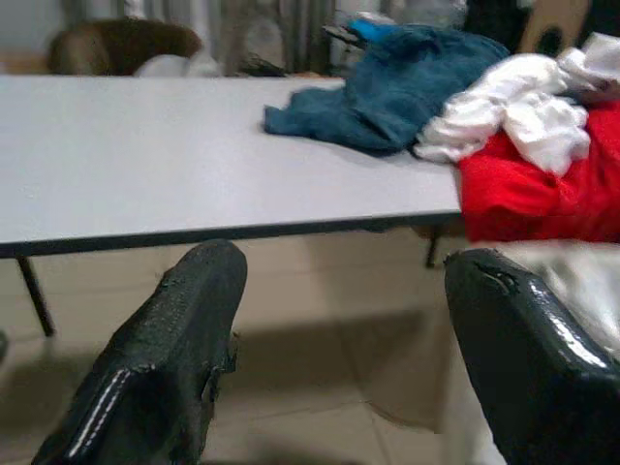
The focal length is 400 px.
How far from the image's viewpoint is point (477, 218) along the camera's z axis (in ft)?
1.302

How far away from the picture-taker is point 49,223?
13.01 inches

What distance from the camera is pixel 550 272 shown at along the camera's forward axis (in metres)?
0.266

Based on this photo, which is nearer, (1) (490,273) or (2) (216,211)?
(1) (490,273)

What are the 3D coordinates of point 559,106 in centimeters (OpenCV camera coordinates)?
(30.1, -15.6, 48.0)

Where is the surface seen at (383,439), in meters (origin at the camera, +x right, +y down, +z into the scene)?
(0.151, 0.488, 0.897)

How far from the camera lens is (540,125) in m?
0.477

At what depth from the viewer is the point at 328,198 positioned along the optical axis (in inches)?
15.97

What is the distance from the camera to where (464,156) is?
0.510 m

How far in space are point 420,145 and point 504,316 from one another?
486mm

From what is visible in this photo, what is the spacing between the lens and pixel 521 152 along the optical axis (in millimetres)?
479

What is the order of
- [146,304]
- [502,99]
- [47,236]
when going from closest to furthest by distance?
[146,304]
[47,236]
[502,99]

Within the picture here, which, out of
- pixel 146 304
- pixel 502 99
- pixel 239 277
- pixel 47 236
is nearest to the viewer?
pixel 146 304

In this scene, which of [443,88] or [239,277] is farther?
[443,88]

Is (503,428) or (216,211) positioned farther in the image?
(216,211)

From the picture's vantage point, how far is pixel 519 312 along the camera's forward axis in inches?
2.66

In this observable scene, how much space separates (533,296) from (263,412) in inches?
39.15

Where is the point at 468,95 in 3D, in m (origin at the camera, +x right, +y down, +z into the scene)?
(0.202, -0.183, 0.519)

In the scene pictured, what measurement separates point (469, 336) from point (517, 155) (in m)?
0.473

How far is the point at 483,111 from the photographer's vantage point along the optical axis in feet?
1.667

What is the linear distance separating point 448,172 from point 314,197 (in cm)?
18.8

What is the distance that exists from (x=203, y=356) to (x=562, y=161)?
0.496m
